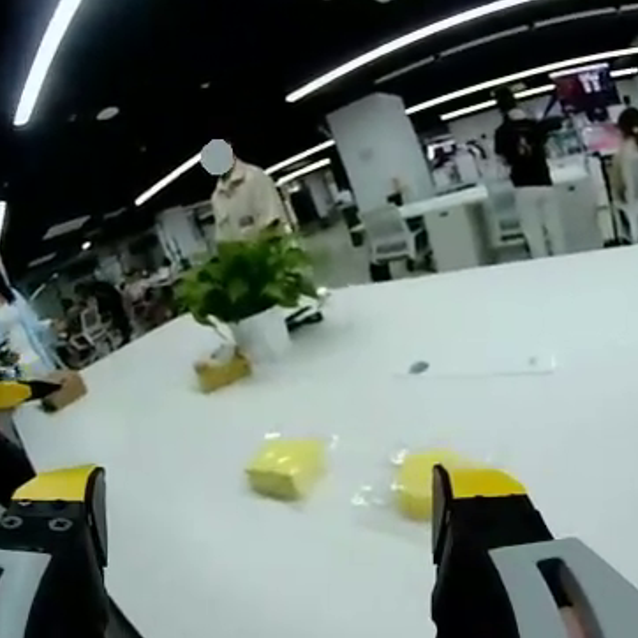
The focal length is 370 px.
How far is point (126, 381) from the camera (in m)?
1.269
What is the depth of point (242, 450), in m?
0.599
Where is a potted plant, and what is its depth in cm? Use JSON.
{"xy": [242, 288], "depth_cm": 86.4}
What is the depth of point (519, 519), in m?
0.068
